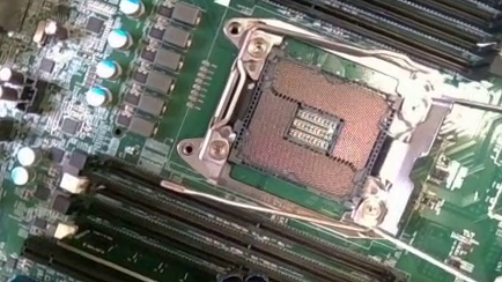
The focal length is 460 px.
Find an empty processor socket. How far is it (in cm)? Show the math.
Location: (322, 125)
Edges: (249, 105), (377, 152)
Span in the image = sqrt((377 - 249)**2 + (152 - 105)**2) = 136 px
Physical span ~ 5.8 cm
Distance = focal length * physical span / span in the image = 460 * 5.8 / 136 = 19.6 cm
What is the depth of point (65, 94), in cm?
20.6
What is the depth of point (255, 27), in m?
0.19
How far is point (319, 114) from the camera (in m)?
0.20
